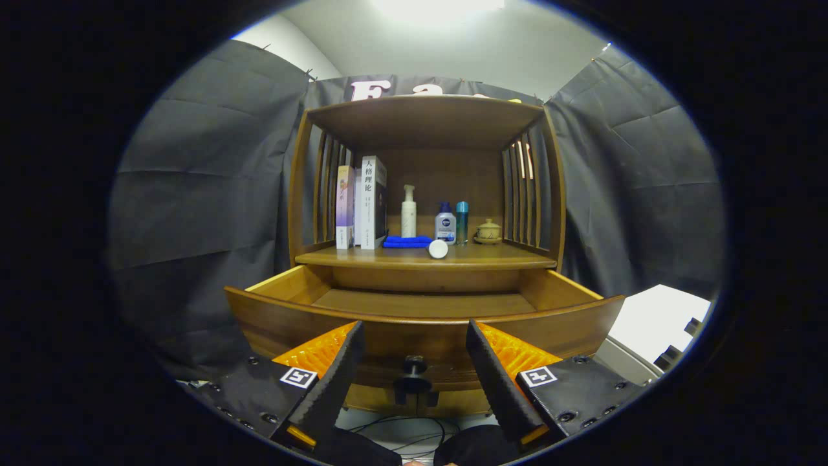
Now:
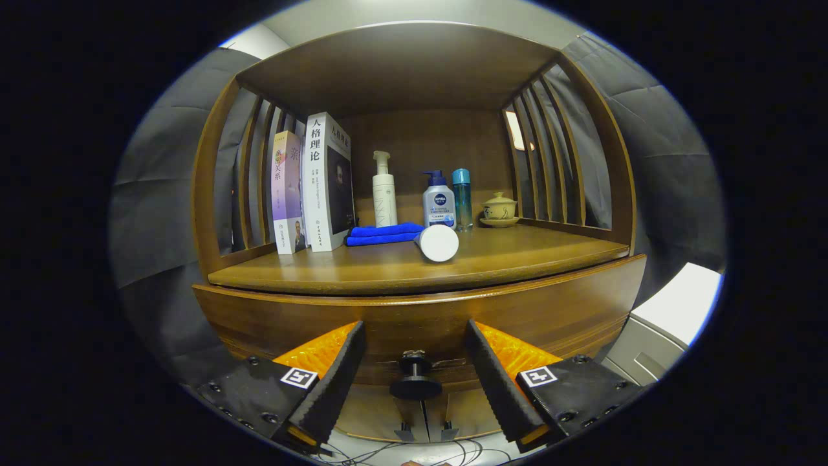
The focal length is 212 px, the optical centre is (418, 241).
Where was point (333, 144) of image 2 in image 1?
[378, 178]
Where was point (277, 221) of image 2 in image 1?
[339, 227]
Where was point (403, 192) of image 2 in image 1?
[422, 214]
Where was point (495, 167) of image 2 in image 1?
[491, 196]
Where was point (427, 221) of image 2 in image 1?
[436, 236]
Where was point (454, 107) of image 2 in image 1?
[465, 149]
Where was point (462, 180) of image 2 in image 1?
[462, 209]
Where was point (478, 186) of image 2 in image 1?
[476, 211]
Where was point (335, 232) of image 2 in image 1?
[376, 237]
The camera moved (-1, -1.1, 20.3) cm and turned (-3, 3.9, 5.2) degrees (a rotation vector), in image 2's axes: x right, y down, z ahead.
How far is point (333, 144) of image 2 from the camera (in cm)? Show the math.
Same point in image 1: (378, 178)
Lens distortion: too large to triangulate
Depth by eye ≈ 31.5 cm
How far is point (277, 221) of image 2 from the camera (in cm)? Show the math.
Same point in image 1: (339, 227)
Lens distortion: too large to triangulate
Depth by eye ≈ 28.3 cm
